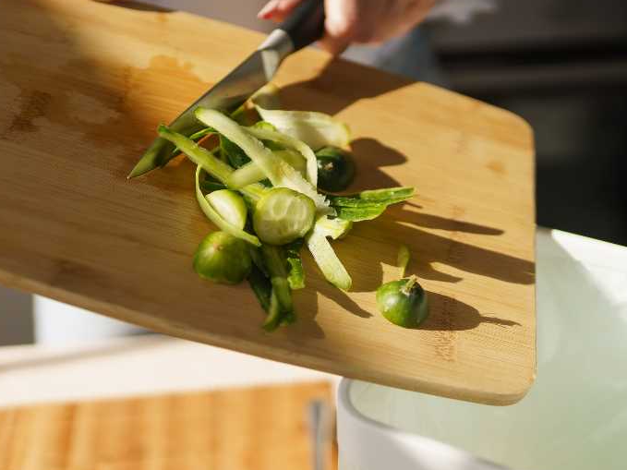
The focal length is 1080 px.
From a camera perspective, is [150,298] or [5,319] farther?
[5,319]

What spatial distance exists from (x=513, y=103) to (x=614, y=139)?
0.75ft

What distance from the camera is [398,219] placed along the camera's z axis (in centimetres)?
83

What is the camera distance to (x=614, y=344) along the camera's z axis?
0.72m

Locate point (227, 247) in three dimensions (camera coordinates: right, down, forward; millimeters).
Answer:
(-57, 8, 719)

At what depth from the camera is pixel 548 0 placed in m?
1.84

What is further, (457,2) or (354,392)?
(457,2)

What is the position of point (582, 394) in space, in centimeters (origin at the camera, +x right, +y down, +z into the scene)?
(18, 11, 73)

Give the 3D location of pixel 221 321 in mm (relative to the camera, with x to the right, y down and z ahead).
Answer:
(-60, 56, 704)

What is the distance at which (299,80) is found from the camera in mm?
955

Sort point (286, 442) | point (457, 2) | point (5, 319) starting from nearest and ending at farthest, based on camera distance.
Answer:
point (286, 442) → point (457, 2) → point (5, 319)

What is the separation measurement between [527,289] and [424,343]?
0.09m

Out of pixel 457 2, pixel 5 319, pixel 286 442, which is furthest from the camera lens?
pixel 5 319

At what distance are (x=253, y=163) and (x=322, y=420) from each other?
22 cm

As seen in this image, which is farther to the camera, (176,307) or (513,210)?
(513,210)

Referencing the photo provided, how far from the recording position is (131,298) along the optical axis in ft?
2.31

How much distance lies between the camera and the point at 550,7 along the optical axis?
1.85 metres

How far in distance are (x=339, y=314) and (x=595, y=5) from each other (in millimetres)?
1293

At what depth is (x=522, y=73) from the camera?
190cm

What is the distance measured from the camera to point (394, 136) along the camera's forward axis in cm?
92

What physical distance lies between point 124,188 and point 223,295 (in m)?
0.13

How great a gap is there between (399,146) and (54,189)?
292 millimetres

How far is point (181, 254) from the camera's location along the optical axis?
747mm
